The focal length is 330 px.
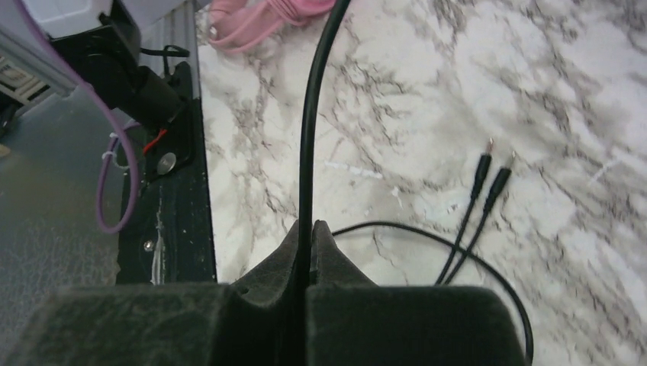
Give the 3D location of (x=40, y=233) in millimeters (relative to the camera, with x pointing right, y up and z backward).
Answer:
(-398, -68, -458)

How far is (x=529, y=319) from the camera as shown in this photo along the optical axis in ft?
0.630

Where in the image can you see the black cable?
[309,130]

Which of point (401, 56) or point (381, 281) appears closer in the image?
point (381, 281)

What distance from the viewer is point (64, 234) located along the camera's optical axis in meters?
0.432

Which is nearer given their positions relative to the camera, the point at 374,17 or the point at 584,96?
the point at 584,96

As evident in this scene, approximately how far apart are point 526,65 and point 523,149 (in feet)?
0.257

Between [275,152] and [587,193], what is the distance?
25.7 centimetres

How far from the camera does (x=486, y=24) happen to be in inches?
11.82

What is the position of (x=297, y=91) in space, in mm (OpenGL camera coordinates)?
(-30, 103, -366)

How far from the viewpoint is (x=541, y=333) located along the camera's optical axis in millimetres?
187

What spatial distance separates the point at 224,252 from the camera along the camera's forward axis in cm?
30.8

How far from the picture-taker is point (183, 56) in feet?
1.673

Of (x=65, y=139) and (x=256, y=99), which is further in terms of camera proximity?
(x=65, y=139)

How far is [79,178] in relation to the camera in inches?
18.94

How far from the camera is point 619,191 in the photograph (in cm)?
20.1

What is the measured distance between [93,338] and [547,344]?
225 millimetres

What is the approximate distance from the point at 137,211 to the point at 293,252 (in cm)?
35.3
